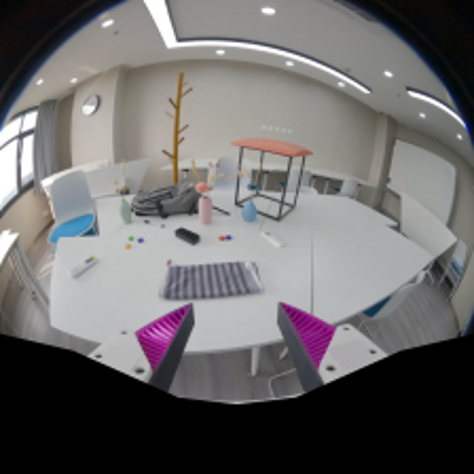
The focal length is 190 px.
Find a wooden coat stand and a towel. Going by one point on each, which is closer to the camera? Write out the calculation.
Wooden coat stand: at (176, 123), depth ~ 129.6 cm
Towel: at (214, 278), depth ~ 67.0 cm
Depths: 67.0 < 129.6
Closer to the camera: towel
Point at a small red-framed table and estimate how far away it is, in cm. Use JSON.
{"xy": [271, 147], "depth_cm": 90.5}
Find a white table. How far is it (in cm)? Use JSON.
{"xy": [318, 265], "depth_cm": 79.6}
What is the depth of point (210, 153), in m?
2.88
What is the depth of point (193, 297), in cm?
58.2
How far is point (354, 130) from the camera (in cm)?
294.9
